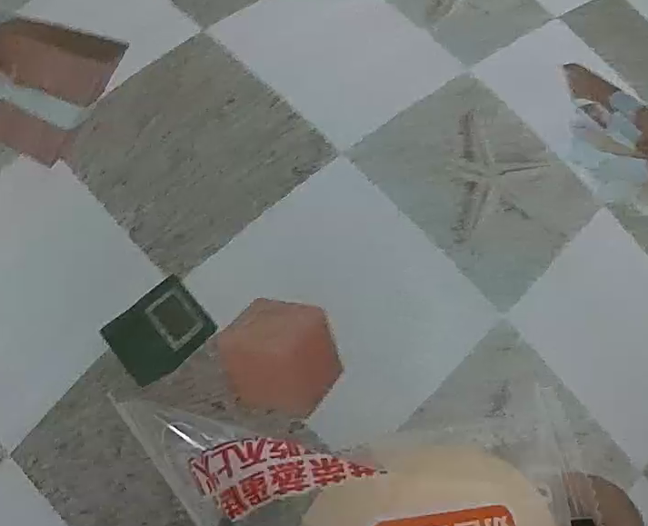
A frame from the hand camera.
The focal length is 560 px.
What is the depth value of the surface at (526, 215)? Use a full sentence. The picture puts the surface at (526, 215) at a depth of 0.166 metres.
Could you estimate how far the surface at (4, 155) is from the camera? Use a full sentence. The picture puts the surface at (4, 155) at a depth of 0.148 metres.
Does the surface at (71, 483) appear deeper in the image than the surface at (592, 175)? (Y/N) N
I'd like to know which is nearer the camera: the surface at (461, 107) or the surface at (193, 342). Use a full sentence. In the depth comparison of the surface at (461, 107) and the surface at (193, 342), the closer one is the surface at (193, 342).
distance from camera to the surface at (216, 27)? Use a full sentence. Looking through the camera, the surface at (216, 27) is about 0.175 metres away.
